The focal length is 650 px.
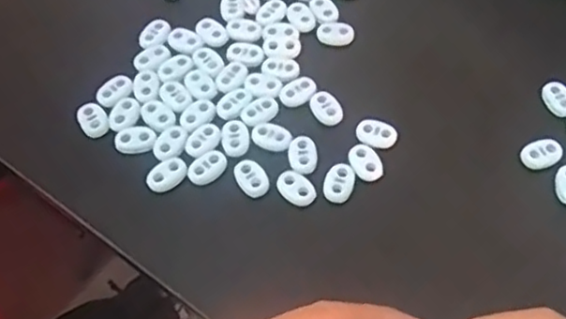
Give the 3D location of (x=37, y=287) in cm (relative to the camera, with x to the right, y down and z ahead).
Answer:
(-38.7, 20.2, 104.7)

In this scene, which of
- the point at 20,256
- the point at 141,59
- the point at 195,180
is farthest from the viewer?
the point at 20,256

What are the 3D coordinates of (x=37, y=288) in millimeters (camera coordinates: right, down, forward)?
(-388, 204, 1046)

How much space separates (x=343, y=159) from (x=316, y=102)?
41 mm

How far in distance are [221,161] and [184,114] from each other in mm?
37

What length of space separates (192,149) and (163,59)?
0.07 metres

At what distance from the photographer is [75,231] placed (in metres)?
1.05

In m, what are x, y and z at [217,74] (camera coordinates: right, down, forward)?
(-0.038, -0.050, 0.386)

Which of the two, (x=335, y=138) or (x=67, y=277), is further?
(x=67, y=277)

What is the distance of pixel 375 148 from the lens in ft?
1.18

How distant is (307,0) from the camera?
0.42 m

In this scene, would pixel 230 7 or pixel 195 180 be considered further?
pixel 230 7

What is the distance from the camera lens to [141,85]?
38.4 cm

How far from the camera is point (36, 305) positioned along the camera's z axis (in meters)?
1.06

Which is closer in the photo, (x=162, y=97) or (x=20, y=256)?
(x=162, y=97)

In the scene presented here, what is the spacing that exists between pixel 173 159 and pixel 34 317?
820 mm

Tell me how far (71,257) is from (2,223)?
0.13 metres

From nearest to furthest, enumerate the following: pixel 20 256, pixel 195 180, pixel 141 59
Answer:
1. pixel 195 180
2. pixel 141 59
3. pixel 20 256

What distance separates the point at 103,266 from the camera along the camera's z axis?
1.09 m

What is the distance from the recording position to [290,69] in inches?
15.20

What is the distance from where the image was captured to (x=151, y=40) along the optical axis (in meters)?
0.40

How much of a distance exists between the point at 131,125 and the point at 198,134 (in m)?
0.04

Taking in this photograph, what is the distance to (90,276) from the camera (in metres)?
1.09
